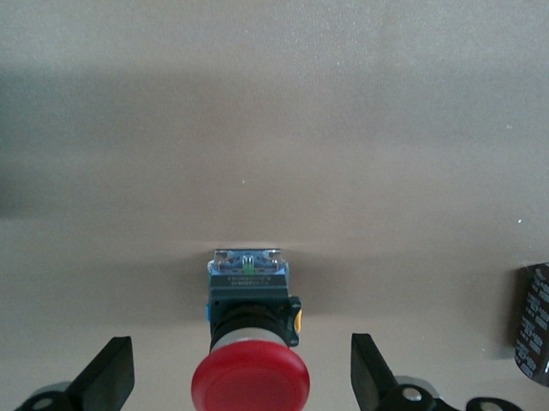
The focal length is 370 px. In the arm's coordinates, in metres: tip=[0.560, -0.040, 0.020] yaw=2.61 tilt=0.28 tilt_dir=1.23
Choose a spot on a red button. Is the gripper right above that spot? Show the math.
Red button: pixel (250, 385)
Where the gripper would land: (244, 303)
Gap right in the image ≈ 0.003 m
Gap up in the image ≈ 0.025 m, ignoring height (the point only appears below the landing spot because of the viewpoint)
Image right, in the arm's axes = (cos(yaw), sin(yaw)) = (cos(2.61), sin(2.61)) = (-0.862, 0.507)
Image up, in the arm's axes = (-sin(yaw), cos(yaw)) = (-0.507, -0.862)
Move = gap right · image right + gap up · image up = 0.003 · (-0.862, 0.507) + 0.025 · (-0.507, -0.862) = (-0.015, -0.020) m
Goal = tip + move = (0.560, -0.040) + (-0.015, -0.020) = (0.545, -0.060) m
Length of the move = √((-0.015)² + (-0.020)²) = 0.025 m
Lined up (within 0.02 m)? 0.025 ≥ 0.02, so no
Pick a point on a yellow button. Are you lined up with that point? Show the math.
Yellow button: pixel (299, 315)
Where the gripper would land: (244, 303)
Gap right in the image ≈ 0.023 m
Gap up in the image ≈ 0.020 m, ignoring height (the point only appears below the landing spot because of the viewpoint)
Image right, in the arm's axes = (cos(yaw), sin(yaw)) = (cos(2.61), sin(2.61)) = (-0.862, 0.507)
Image up, in the arm's axes = (-sin(yaw), cos(yaw)) = (-0.507, -0.862)
Move = gap right · image right + gap up · image up = 0.023 · (-0.862, 0.507) + 0.020 · (-0.507, -0.862) = (-0.030, -0.006) m
Goal = tip + move = (0.560, -0.040) + (-0.030, -0.006) = (0.530, -0.046) m
Length of the move = √((-0.030)² + (-0.006)²) = 0.031 m
Lined up (within 0.02 m)? 0.031 ≥ 0.02, so no
